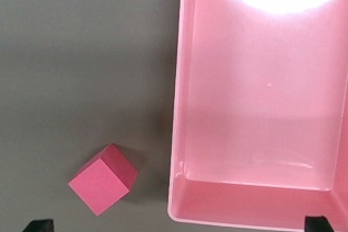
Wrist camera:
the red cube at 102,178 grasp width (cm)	8.7
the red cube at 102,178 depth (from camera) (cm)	56.0
